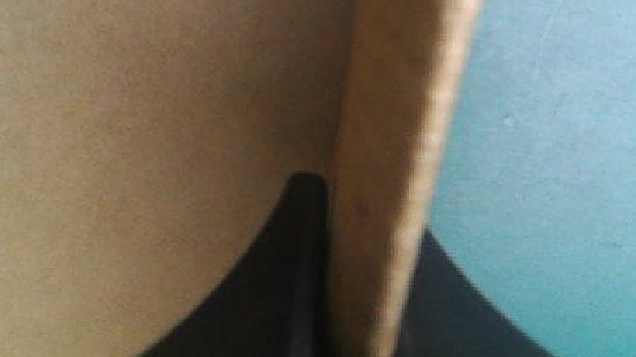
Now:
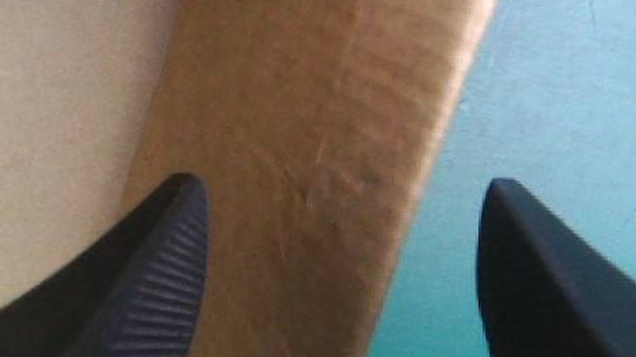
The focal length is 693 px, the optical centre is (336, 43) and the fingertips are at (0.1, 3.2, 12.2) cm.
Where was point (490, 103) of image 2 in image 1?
[536, 118]
